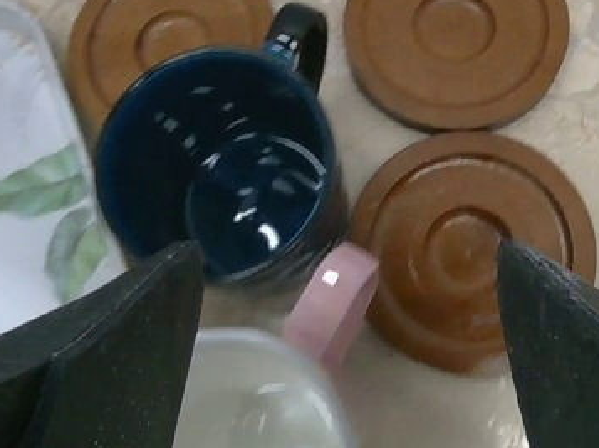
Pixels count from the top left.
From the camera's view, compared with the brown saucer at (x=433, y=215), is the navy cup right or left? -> left
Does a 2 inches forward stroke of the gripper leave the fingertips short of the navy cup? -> Yes
